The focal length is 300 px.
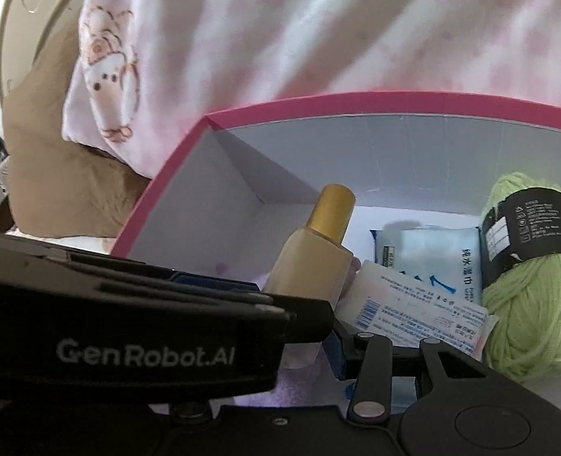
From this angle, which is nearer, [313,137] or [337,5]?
[337,5]

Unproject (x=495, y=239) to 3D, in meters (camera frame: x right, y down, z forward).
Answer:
(0.121, 0.004, 0.137)

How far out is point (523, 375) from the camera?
4.01 inches

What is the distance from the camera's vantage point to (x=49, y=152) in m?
0.335

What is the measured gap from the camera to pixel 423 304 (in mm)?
138

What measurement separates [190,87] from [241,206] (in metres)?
0.115

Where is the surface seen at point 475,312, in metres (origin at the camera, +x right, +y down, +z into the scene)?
(0.098, 0.040, 0.122)

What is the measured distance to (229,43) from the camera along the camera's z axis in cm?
18.4

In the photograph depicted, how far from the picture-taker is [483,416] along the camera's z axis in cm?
4.3

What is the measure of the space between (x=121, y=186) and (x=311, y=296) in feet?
0.861

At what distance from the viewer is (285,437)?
4.7 cm

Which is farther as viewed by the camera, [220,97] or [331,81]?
[220,97]

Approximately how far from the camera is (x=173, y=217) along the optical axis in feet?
0.656

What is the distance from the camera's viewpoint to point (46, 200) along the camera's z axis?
397mm

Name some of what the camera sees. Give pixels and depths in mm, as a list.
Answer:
- brown pillow [52, 160]: 339 mm

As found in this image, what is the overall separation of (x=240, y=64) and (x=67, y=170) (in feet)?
0.981

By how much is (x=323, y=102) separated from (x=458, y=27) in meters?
0.107

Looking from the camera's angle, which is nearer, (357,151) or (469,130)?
(469,130)
